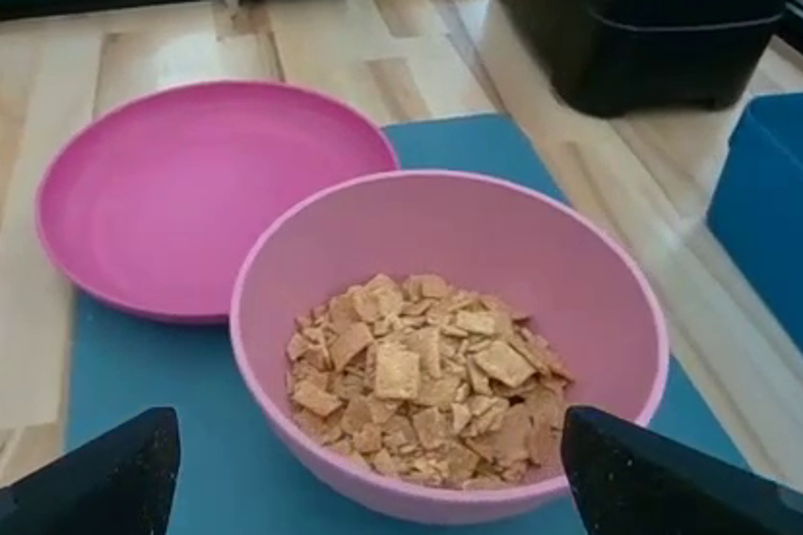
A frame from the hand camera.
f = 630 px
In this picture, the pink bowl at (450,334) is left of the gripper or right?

right

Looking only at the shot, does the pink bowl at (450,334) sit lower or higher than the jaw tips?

higher

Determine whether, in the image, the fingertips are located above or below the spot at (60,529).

above

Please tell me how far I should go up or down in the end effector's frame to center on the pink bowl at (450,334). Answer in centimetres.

down: 3.8 centimetres

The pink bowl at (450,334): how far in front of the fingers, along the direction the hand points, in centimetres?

14.2 centimetres

